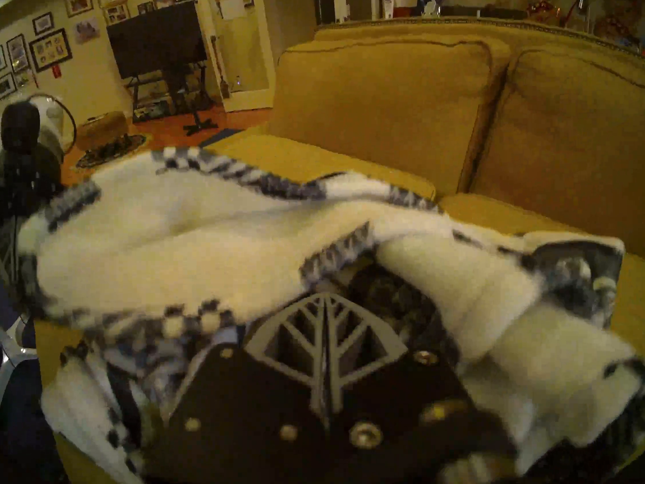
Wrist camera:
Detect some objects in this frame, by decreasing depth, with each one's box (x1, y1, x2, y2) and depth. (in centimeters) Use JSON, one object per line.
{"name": "black TV stand", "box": [126, 62, 217, 132], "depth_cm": 364.7}
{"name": "black flat-screen TV", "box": [107, 2, 207, 79], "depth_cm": 340.8}

